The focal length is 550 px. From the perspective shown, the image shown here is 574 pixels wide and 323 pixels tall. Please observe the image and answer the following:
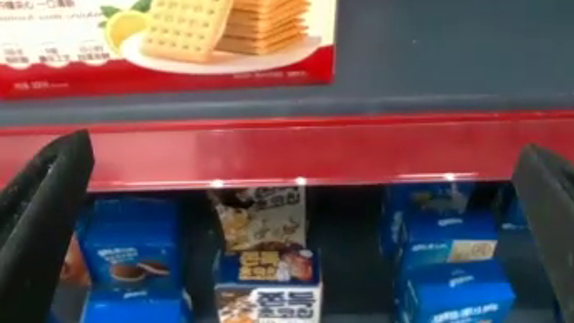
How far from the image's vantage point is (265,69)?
1.028ft

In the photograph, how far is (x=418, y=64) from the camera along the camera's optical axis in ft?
1.11

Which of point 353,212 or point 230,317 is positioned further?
point 353,212

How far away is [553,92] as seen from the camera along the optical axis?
319 millimetres

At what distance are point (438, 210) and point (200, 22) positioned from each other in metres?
0.43

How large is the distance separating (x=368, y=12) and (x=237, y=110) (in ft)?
0.43

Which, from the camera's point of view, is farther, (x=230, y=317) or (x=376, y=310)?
(x=376, y=310)

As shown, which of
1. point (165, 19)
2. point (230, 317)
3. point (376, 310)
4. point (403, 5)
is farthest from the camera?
point (376, 310)

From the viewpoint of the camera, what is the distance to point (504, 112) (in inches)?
12.44

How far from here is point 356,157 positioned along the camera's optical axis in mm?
321

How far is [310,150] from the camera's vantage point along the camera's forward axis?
1.043 ft

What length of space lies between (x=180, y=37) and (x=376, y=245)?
1.859 feet

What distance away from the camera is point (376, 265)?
30.49 inches

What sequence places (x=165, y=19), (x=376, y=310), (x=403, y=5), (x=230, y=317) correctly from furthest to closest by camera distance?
(x=376, y=310) → (x=230, y=317) → (x=403, y=5) → (x=165, y=19)

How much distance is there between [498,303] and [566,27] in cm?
33.6

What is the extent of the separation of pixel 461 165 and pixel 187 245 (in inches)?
20.85

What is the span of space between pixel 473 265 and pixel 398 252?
0.298 ft

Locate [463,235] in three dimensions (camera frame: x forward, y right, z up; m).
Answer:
(0.609, 0.194, -0.083)

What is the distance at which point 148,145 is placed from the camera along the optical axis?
12.37 inches

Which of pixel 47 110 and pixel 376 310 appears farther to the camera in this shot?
pixel 376 310

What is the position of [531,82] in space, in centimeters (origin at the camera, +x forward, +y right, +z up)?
(32.6, 14.2, 4.6)

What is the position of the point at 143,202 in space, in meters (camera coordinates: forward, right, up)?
(0.719, -0.192, -0.055)

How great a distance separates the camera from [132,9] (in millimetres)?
283
